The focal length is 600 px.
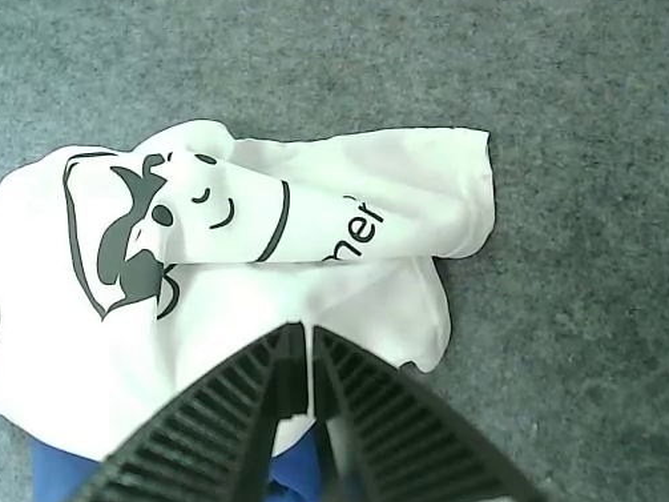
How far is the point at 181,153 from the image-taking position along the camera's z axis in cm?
26.4

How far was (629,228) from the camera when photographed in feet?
0.995

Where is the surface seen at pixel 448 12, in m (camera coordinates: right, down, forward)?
(0.063, -0.132, 0.333)

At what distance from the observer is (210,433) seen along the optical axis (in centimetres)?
10.0

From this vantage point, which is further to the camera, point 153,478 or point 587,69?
point 587,69

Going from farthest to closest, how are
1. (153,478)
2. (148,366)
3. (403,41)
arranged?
1. (403,41)
2. (148,366)
3. (153,478)

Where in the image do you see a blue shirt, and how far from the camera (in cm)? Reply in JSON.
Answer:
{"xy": [283, 492], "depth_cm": 24.4}

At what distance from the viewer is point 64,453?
0.932 ft

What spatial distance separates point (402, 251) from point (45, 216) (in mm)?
165

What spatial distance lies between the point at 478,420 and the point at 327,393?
0.200 m

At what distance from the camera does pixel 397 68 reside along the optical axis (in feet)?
1.083

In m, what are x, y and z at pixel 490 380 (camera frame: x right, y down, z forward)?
(0.076, 0.063, 0.298)

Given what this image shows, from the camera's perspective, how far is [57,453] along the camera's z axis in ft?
0.939

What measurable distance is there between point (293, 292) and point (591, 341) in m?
0.151

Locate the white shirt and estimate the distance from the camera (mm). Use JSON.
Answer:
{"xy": [237, 265], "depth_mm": 257}

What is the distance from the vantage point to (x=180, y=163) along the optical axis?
0.261 metres

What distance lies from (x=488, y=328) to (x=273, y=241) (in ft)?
0.390

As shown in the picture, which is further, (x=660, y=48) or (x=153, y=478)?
(x=660, y=48)

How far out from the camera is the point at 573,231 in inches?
12.03
